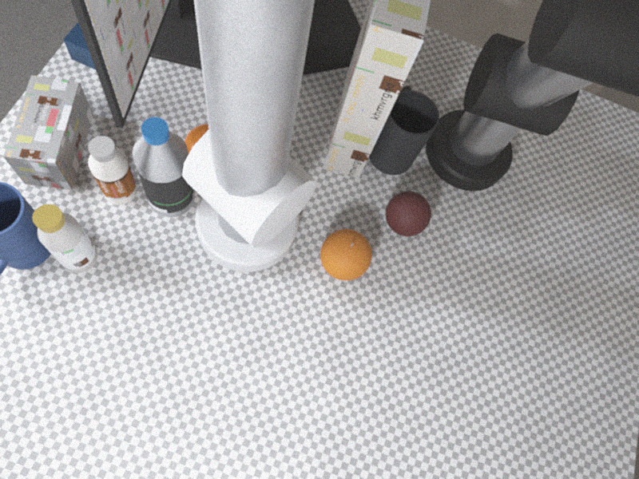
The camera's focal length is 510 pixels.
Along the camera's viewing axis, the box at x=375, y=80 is 59.3 cm out.
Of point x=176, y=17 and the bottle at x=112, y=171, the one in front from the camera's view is the bottle at x=112, y=171.
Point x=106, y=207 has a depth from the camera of 71.5 cm.
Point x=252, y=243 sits 58.7 cm from the camera.
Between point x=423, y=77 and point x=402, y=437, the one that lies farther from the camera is point x=423, y=77.
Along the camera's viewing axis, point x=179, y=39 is 83.0 cm out.
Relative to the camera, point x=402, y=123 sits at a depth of 80.0 cm.
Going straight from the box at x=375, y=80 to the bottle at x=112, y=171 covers 34.3 cm.
